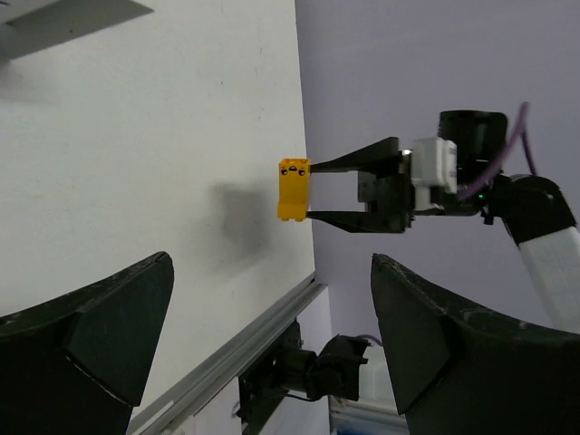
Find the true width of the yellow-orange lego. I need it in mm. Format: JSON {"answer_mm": 32}
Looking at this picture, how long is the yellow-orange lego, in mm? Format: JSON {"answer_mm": 66}
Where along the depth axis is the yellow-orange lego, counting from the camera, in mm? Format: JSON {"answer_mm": 389}
